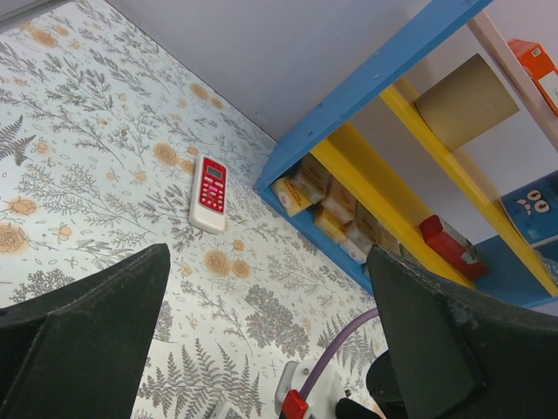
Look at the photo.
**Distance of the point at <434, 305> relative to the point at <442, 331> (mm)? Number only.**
7

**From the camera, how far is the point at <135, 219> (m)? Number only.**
0.424

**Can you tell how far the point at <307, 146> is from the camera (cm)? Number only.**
53.5

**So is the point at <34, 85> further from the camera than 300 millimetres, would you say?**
Yes

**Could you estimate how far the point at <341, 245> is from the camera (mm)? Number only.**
683

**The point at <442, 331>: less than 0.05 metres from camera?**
No

